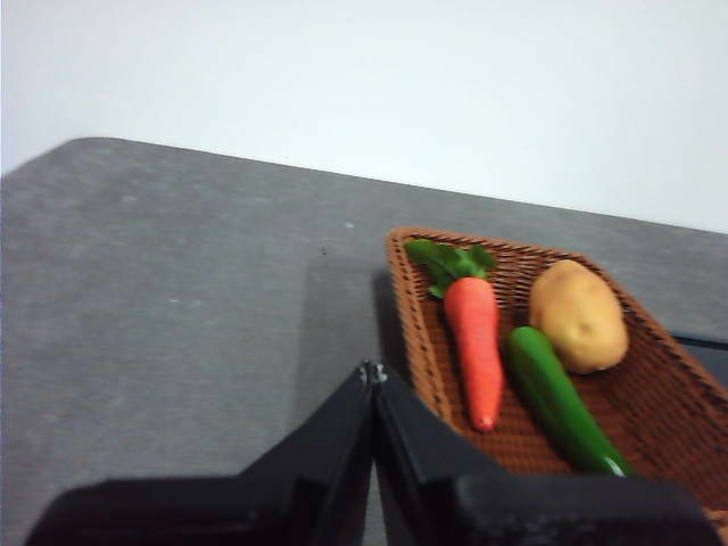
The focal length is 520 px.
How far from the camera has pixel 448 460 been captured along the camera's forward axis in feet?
0.271

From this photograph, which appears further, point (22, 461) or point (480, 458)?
point (22, 461)

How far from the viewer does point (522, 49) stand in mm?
696

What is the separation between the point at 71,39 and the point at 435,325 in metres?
0.578

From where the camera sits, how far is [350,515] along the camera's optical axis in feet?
0.311

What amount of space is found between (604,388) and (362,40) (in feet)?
1.701

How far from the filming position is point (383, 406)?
0.104 metres

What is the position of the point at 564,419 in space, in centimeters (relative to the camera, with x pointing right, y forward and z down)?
(11.3, 30.5, 8.6)

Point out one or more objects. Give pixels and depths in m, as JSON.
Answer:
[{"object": "yellow-brown oval potato", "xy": [579, 315], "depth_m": 0.362}]

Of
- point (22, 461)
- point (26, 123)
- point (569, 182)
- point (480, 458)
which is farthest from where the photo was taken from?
point (569, 182)

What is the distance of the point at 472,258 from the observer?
17.23 inches

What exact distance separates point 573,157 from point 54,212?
680 millimetres

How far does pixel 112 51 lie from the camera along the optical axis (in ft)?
2.128

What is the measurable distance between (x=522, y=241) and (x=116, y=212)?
467 millimetres

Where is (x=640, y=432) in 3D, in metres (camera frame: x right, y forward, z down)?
(0.172, 0.333, 0.102)

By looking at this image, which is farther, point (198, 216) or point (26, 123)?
point (26, 123)

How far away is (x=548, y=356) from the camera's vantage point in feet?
1.130

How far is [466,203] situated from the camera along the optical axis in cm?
75.2
